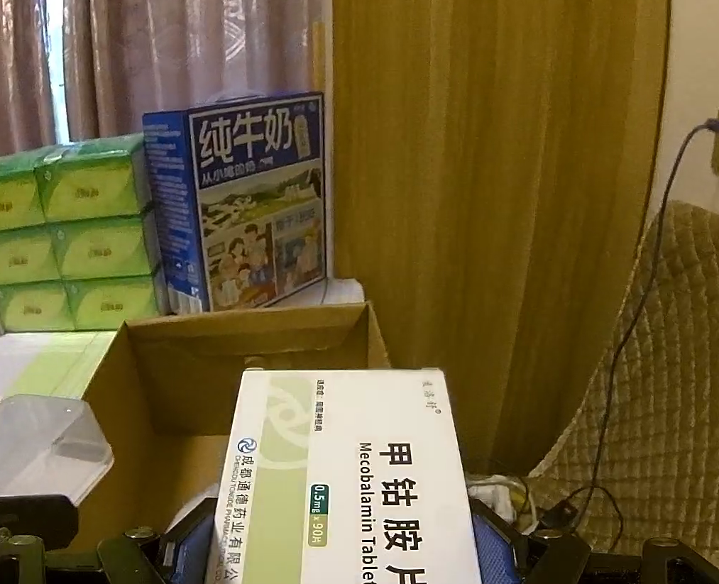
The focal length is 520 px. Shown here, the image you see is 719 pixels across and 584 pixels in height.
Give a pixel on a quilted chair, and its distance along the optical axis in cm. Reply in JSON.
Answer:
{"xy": [713, 388], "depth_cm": 51.7}

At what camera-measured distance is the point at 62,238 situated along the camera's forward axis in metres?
0.59

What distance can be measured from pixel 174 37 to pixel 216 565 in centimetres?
154.3

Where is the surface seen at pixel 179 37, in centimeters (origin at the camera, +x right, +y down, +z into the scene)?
(-49.4, -74.3, 133.8)

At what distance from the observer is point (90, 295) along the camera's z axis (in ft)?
2.06

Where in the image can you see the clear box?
(18, 452)

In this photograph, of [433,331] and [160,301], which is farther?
[433,331]

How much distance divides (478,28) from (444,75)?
0.277 ft

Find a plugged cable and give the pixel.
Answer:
[617, 353]

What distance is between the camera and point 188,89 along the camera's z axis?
140.1cm

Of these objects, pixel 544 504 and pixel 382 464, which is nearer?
pixel 382 464

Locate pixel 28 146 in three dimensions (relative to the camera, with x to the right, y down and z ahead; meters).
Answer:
(-1.007, -0.496, 1.388)

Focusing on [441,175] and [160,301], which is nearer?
[160,301]

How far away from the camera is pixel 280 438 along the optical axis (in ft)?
0.46

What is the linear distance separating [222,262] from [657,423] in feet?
1.94

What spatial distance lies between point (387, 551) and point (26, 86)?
1.72m

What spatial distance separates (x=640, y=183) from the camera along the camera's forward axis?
0.75 metres

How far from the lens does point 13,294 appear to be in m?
0.62

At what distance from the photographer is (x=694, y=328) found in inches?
22.45

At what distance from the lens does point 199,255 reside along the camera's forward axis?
0.59 metres

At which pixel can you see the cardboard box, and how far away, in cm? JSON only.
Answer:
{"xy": [174, 381], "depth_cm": 43.8}
